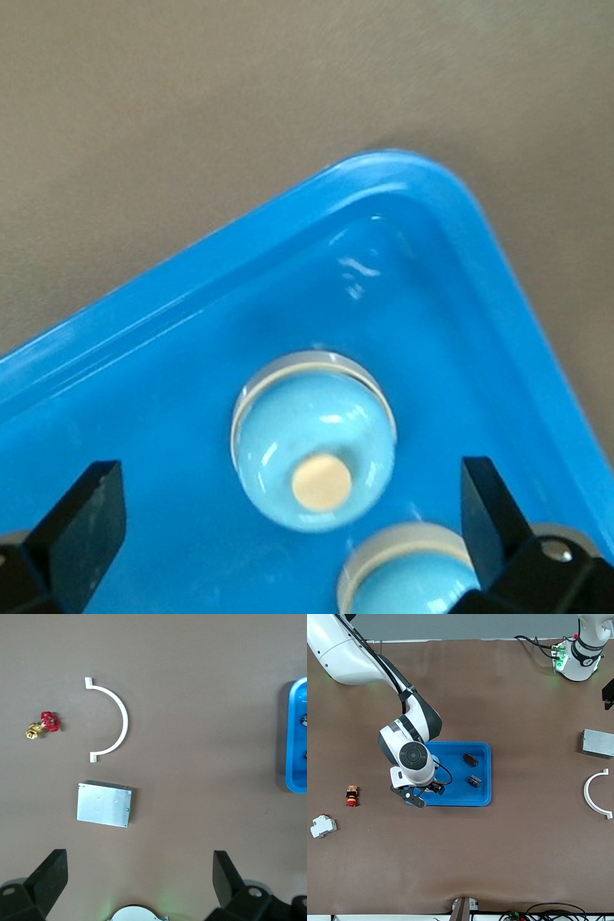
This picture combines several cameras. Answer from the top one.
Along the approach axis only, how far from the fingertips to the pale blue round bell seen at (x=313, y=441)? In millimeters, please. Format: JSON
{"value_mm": 28}
